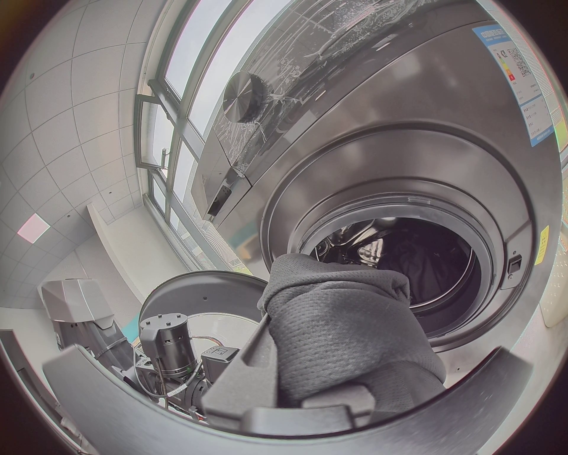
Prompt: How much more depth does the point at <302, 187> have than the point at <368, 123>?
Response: About 0.078 meters

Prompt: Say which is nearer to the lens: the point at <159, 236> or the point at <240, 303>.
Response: The point at <240, 303>

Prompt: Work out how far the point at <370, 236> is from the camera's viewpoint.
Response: About 0.466 meters

